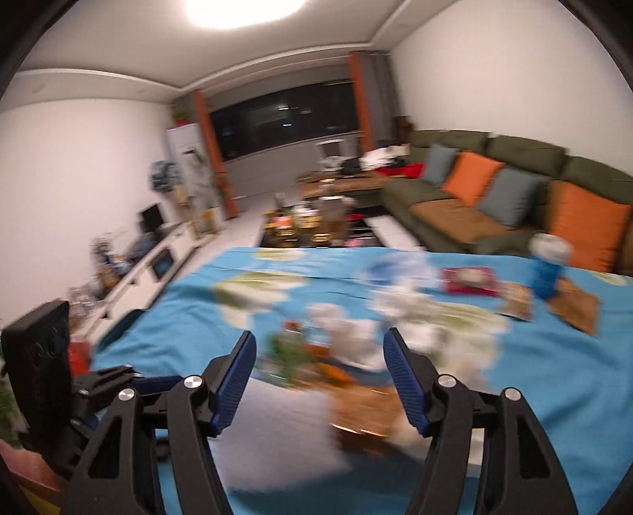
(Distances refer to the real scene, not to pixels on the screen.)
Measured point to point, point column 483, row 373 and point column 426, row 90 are 3.30 m apart.
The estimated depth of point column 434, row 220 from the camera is 1.33 m.
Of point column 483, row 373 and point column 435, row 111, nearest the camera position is point column 483, row 373.
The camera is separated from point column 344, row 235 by 1.21 m.
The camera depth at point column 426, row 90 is 2.14 m.
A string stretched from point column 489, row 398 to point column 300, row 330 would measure 0.22 m.
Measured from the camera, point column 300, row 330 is 0.26 m away.
